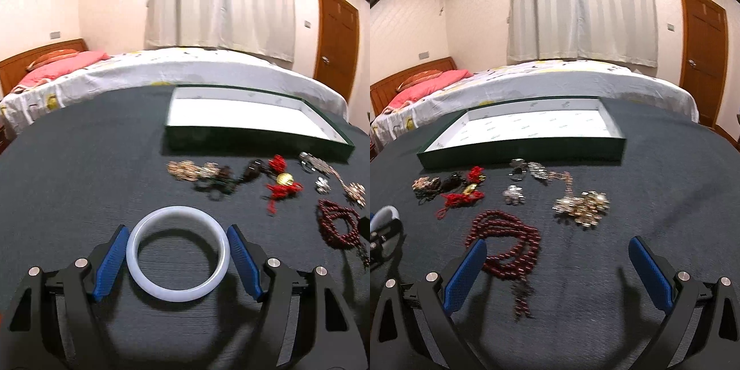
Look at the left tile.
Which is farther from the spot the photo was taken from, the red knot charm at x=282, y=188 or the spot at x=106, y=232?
The red knot charm at x=282, y=188, it's more distant.
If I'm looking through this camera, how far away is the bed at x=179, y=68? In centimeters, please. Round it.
The depth is 52 centimeters.
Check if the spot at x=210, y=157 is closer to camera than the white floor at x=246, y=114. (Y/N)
Y
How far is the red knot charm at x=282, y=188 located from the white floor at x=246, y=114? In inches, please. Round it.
My estimate is 8 inches.
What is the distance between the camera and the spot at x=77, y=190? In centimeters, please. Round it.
About 17 centimeters.
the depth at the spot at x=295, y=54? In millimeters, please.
Somewhere near 1303 millimeters.
